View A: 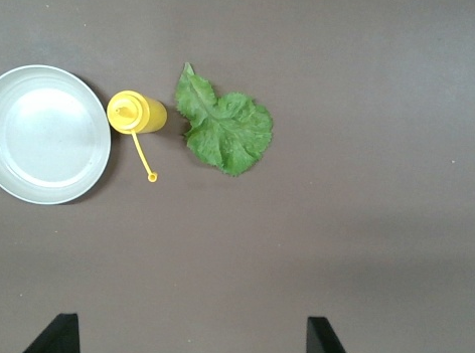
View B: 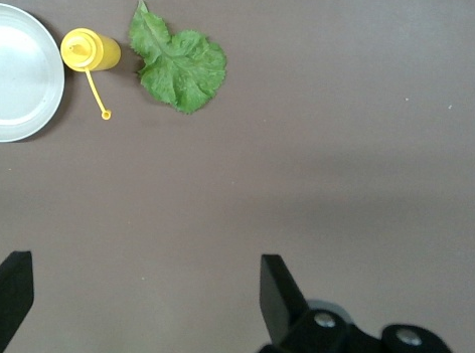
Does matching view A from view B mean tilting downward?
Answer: no
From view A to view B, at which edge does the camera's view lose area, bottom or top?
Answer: top
